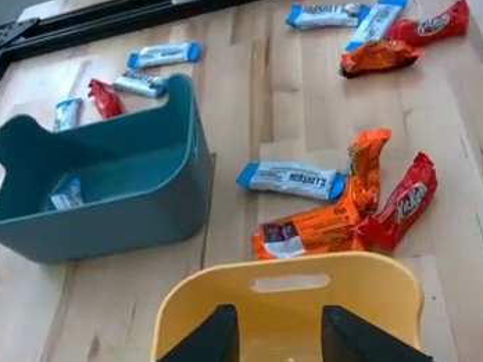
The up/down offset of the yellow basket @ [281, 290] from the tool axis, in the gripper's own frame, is 6.3 cm down.
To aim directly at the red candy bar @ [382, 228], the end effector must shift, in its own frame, down.
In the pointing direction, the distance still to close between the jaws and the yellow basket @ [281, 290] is 15.0 cm.
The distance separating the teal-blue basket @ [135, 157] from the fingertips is 38.1 cm.
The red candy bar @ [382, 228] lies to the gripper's right.
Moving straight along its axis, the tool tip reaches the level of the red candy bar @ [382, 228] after 21.0 cm.
